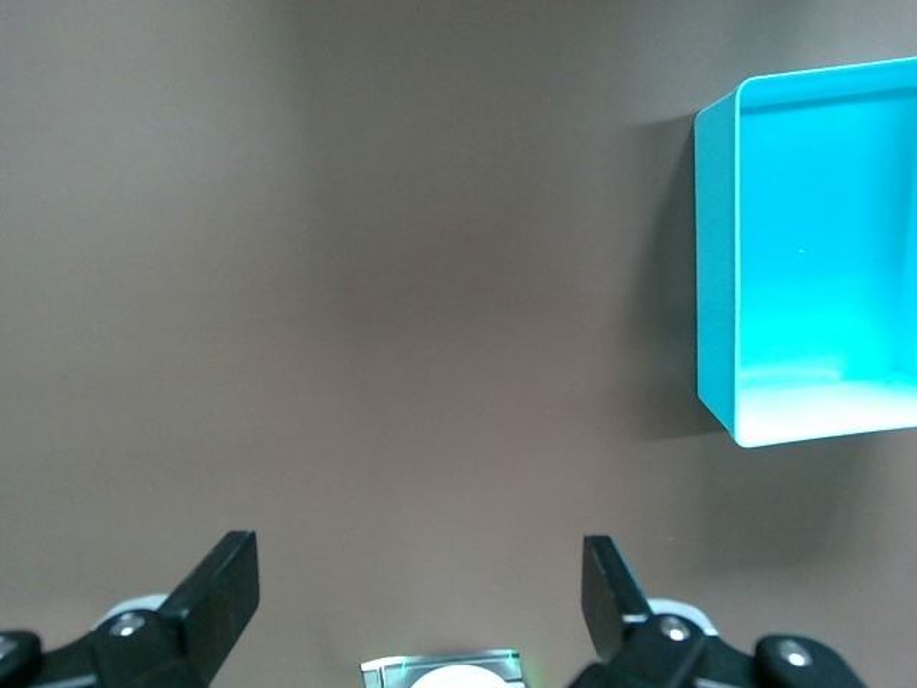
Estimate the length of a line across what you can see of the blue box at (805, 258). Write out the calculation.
Physical size ≈ 32.3 cm
Edges: (805, 72), (805, 439)
Apparent size = 439 - 72 = 367 px
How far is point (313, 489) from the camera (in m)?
0.62
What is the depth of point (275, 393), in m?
0.59
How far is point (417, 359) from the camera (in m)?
0.59
